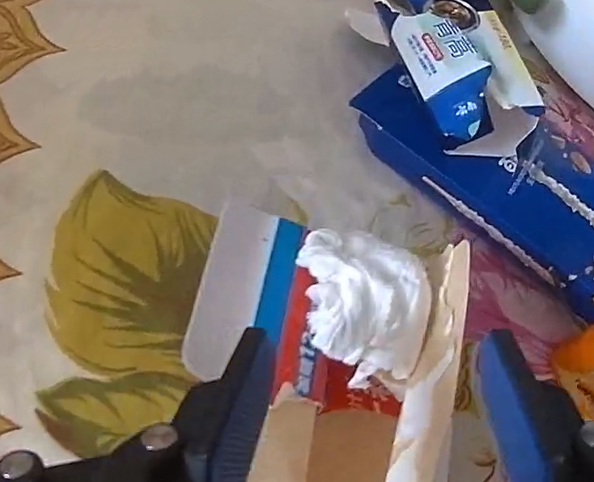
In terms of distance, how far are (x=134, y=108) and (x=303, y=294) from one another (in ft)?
0.420

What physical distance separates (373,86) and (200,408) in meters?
0.210

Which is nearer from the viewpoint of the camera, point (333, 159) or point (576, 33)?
point (333, 159)

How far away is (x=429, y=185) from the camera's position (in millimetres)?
249

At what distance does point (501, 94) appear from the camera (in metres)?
0.209

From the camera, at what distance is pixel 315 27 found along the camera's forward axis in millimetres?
290

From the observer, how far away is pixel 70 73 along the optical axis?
0.728 feet

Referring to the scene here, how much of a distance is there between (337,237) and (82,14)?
0.647 ft

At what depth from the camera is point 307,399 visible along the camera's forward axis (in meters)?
0.158

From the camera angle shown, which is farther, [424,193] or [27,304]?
[424,193]

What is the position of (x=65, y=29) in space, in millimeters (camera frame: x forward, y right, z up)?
(231, -129, 110)

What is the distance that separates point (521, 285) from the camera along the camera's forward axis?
9.97 inches

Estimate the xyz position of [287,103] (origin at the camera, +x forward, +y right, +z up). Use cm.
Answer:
(25.8, -0.6, 7.3)

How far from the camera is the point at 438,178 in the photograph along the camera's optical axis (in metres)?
0.240

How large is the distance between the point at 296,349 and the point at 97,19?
208mm

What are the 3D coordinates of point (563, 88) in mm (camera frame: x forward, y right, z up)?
(361, 221, 129)

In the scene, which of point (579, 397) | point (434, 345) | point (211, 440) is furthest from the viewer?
point (579, 397)

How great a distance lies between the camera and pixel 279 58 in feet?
0.886

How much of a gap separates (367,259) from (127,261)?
10.0 cm

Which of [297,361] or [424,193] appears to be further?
[424,193]

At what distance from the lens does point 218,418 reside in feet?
0.282

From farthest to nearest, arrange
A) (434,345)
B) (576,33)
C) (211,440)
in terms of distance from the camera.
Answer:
(576,33)
(434,345)
(211,440)

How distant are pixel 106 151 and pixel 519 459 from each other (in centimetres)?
20.1
